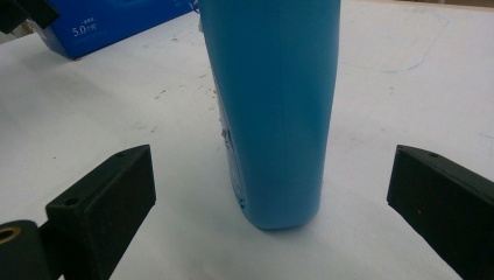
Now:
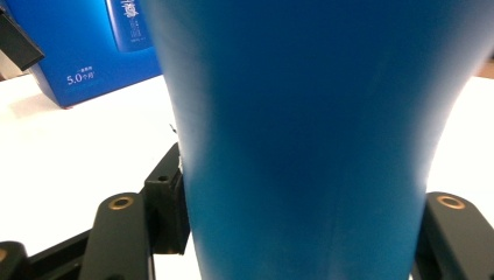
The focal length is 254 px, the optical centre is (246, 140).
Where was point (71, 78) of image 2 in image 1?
[76, 30]
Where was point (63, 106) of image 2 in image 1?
[72, 58]
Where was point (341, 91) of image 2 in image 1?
out of view
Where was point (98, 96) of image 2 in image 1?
[103, 47]
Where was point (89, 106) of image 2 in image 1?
[96, 57]
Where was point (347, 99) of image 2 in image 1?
out of view
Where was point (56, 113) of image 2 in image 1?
[68, 65]
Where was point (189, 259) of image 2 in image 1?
hidden
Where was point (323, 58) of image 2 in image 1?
out of view
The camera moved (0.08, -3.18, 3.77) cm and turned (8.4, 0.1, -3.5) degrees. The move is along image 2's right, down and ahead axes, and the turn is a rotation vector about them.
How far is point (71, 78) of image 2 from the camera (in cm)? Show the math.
Same point in image 1: (76, 30)
Lens distortion: small
Without the rotation = (76, 30) rotated by (-8.4, -0.1, 3.5) degrees = (90, 62)
Disparity in x = 90 - 71 = 19 px
Pixels from centre = 90 - 246 = -156 px
Depth = (focal length * move right - pixels from centre * move ahead) / disparity = (254 * 0.08 - (-156) * 3.77) / 19 = (20.32 - (-588.12)) / 19 = 608.44 / 19 = 32.0 cm
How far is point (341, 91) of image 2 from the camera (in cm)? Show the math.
Same point in image 1: out of view, so can't triangulate
Depth by eye ~ 3.8 cm
